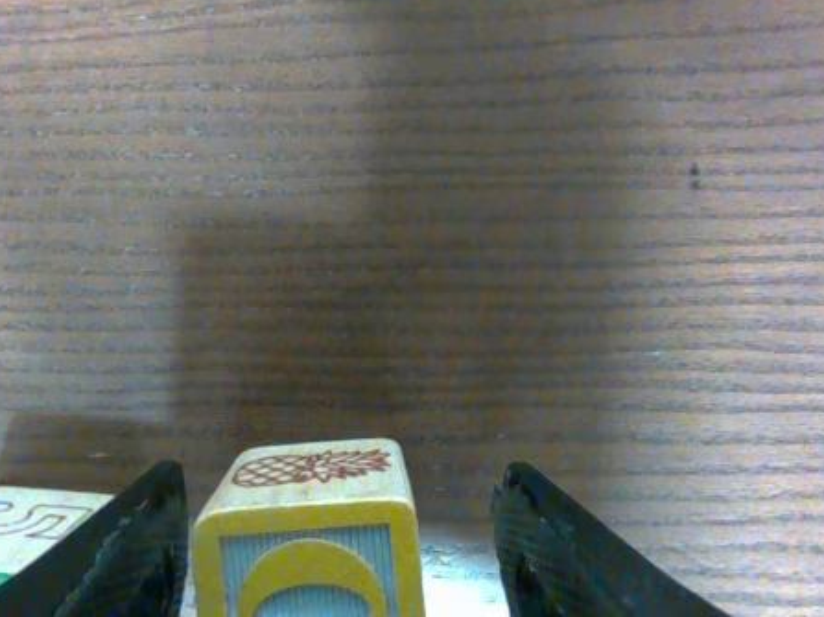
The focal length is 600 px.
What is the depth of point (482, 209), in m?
0.11
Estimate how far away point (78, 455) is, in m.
0.11
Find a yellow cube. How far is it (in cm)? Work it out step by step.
Location: (305, 536)
Opposite edges: (196, 527), (415, 527)
Span in pixels = 415 - 196 = 219 px
Physical span ≈ 2.8 cm
Depth = focal length * physical span / span in pixels = 600 * 2.8 / 219 = 7.7 cm
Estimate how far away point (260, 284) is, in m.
0.11
